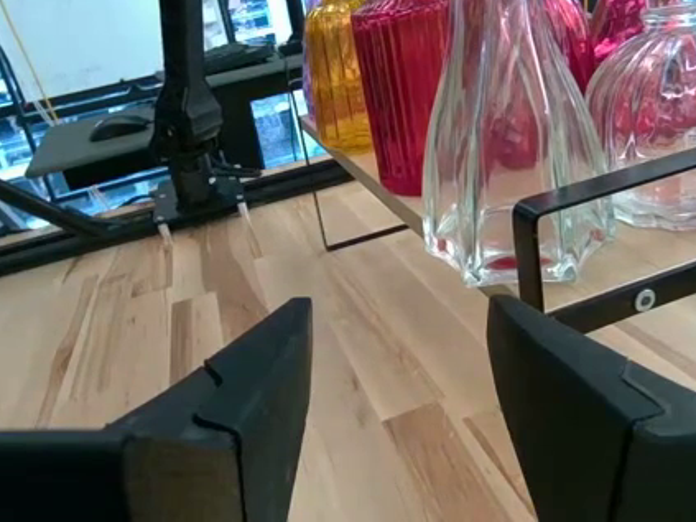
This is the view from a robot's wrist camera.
lateral delta fingertips to the yellow vase located at column 336, row 88
Answer in a sentence. Answer: The TCP must translate sideways to align with the yellow vase located at column 336, row 88, by 2.1 centimetres to the left.
am I lined up on the red vase located at column 402, row 13 to within 5 centimetres
(Y/N) Answer: N
how far ahead of the gripper tips is the yellow vase located at column 336, row 88 along its axis
Answer in a sentence. Answer: The yellow vase located at column 336, row 88 lies ahead of the gripper tips, along the gripper axis, by 26.9 centimetres.
Along the gripper frame's vertical axis, how far is the yellow vase located at column 336, row 88 from where the gripper points? Answer in a sentence. Answer: In the gripper's frame, the yellow vase located at column 336, row 88 sits relative to its pointing line, up or down, at 1.8 centimetres up.
